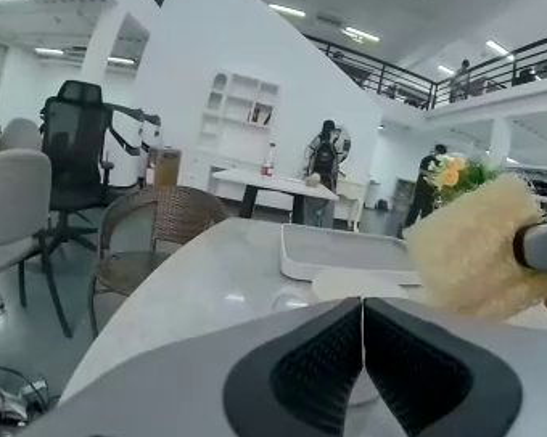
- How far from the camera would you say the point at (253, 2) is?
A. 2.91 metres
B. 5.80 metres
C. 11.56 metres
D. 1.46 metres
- A
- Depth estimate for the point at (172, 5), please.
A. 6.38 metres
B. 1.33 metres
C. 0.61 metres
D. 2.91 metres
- D
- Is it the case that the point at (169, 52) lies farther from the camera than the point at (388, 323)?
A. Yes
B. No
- A
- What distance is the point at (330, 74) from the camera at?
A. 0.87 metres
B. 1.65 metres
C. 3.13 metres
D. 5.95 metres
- C
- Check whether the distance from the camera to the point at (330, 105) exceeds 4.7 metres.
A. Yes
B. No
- B
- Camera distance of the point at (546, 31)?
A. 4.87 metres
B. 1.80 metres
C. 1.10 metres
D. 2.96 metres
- B
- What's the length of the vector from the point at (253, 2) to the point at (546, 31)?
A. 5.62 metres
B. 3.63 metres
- A
